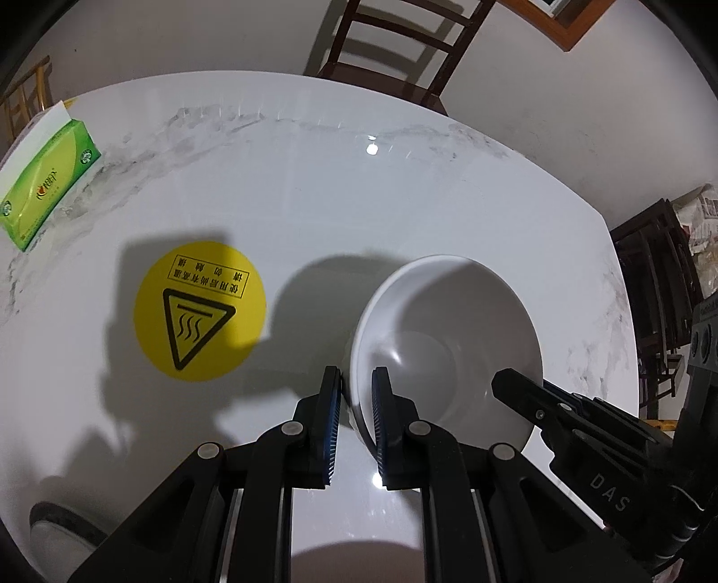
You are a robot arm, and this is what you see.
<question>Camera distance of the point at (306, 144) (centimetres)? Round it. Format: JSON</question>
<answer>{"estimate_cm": 23}</answer>
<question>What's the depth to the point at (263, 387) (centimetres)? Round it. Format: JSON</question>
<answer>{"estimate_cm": 16}</answer>
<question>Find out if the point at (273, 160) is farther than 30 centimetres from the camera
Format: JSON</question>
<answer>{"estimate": false}</answer>
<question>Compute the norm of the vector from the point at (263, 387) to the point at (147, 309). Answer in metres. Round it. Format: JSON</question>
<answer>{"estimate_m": 0.10}</answer>
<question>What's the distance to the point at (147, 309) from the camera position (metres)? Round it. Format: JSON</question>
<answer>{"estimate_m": 0.15}</answer>
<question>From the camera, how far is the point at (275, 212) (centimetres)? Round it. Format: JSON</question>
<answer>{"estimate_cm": 20}</answer>
